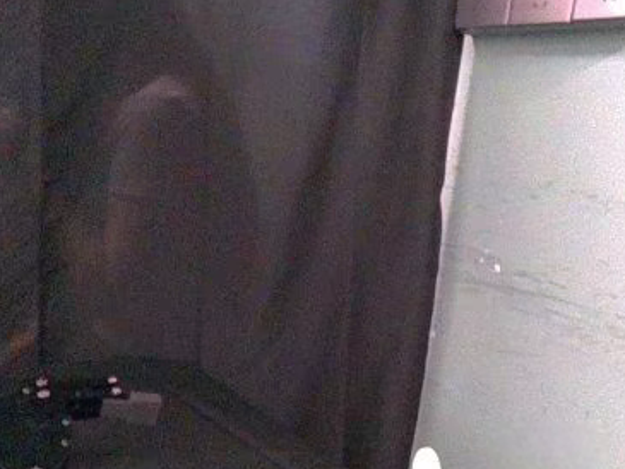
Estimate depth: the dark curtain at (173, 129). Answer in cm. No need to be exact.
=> 84 cm
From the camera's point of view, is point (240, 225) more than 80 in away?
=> No
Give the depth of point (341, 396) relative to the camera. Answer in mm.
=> 942 mm
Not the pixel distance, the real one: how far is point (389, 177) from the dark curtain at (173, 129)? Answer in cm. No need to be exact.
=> 28 cm
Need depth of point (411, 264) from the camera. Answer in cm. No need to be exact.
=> 91 cm
